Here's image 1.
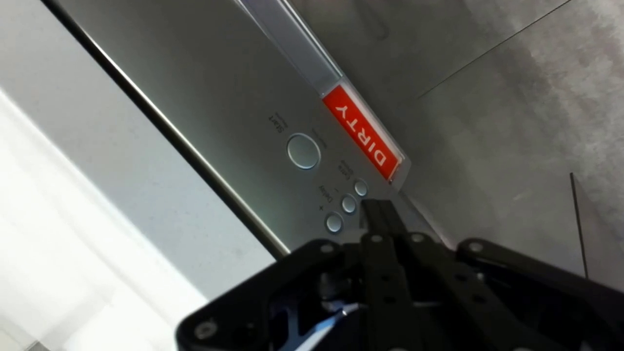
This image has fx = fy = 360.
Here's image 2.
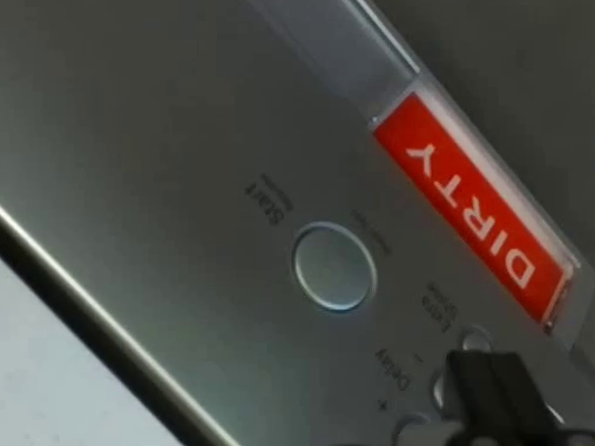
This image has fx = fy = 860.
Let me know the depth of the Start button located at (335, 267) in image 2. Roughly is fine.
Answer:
20 cm
